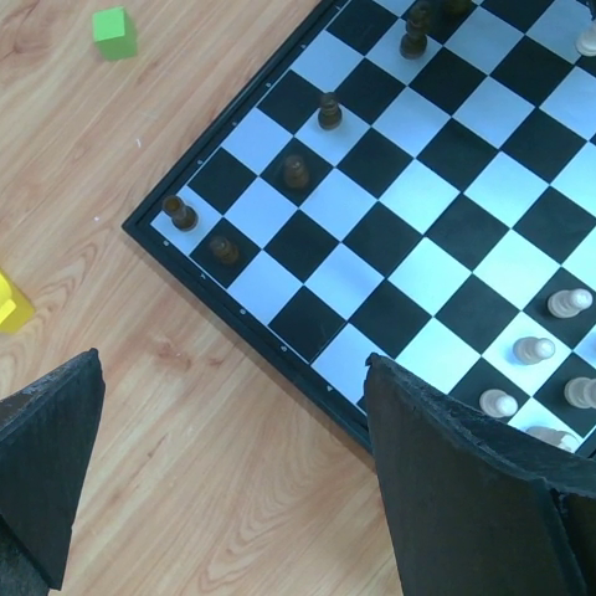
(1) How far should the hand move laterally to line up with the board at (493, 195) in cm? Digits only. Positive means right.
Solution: +15.7
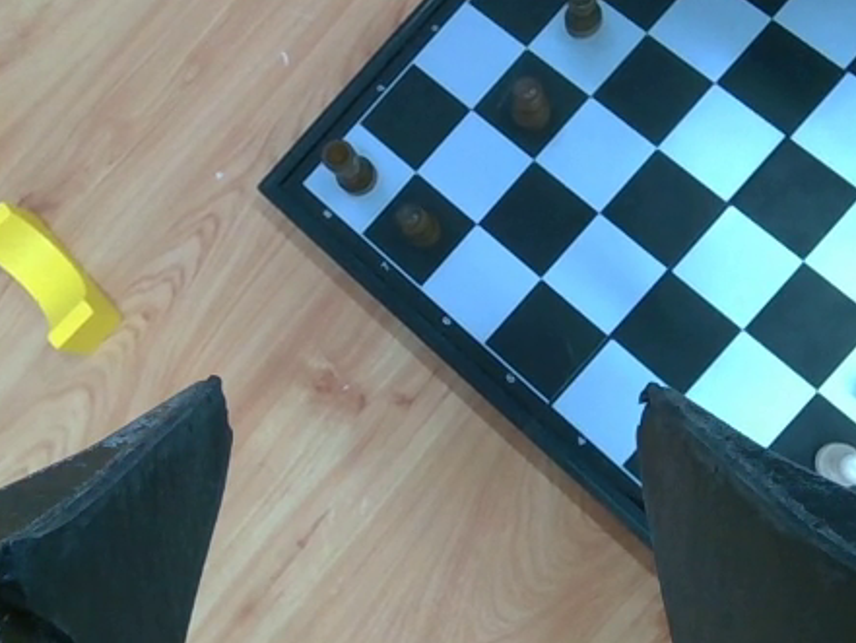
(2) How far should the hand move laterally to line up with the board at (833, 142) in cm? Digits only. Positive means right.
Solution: +15.6
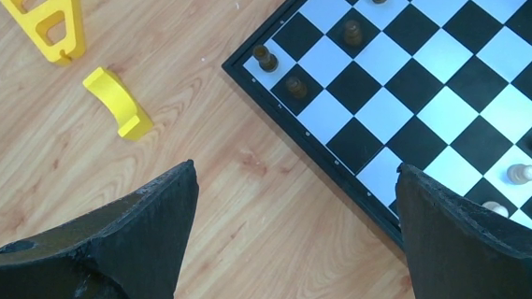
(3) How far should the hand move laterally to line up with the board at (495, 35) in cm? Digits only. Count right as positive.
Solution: +16.4
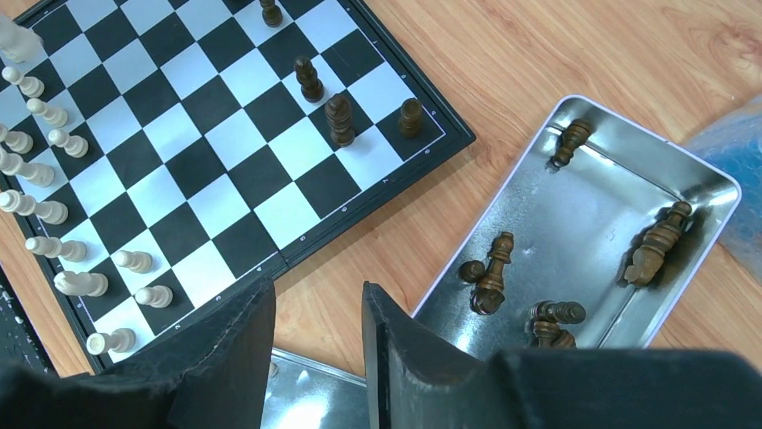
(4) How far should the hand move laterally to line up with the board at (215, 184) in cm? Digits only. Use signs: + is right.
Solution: -8.1
